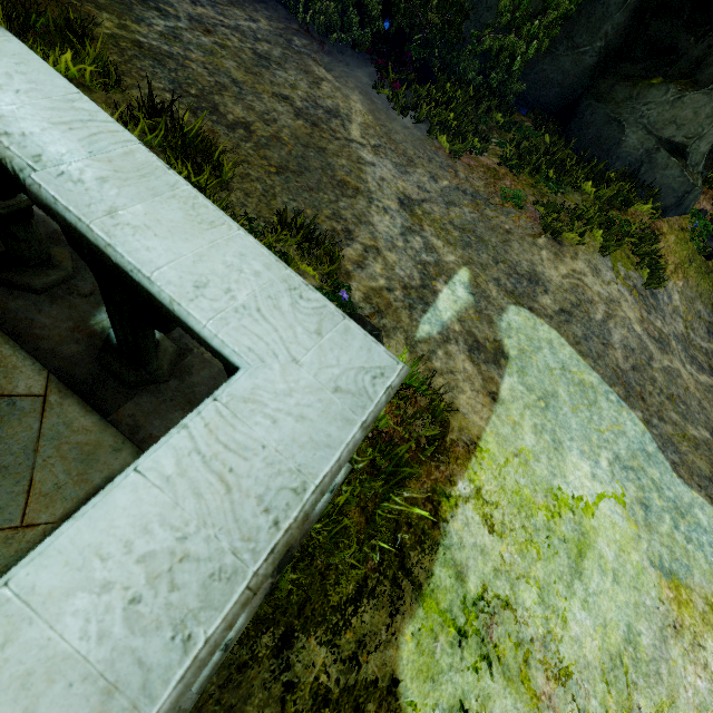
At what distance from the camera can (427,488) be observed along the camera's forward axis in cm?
270

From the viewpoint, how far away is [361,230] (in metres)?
4.47

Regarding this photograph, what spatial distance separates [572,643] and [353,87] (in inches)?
330

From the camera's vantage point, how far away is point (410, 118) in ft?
22.3

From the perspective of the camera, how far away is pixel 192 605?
48 centimetres

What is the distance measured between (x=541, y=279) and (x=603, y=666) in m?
4.87

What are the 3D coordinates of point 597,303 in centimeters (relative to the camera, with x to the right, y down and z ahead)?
(404, -89, 597)

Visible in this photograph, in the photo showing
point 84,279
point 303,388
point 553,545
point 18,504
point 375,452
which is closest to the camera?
point 303,388

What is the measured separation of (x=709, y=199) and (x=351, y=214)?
9873mm

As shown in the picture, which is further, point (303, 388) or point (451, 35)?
point (451, 35)

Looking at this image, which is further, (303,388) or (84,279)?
(84,279)

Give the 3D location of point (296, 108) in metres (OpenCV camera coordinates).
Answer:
(-0.89, -3.68, 5.30)

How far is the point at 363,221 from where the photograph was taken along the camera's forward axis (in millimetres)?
4598

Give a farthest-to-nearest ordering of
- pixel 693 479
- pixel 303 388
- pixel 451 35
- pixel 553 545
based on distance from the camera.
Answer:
pixel 451 35 → pixel 693 479 → pixel 553 545 → pixel 303 388

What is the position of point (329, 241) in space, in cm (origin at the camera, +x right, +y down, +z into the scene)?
(-29, -122, 376)

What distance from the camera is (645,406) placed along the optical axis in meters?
5.15

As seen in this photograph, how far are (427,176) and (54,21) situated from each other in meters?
5.01

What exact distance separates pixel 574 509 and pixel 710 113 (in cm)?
840

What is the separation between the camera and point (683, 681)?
3020mm

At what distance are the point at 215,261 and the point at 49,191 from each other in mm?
327

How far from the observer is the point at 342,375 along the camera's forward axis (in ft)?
2.42

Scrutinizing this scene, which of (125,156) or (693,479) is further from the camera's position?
(693,479)

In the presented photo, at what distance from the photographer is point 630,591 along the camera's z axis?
10.8ft
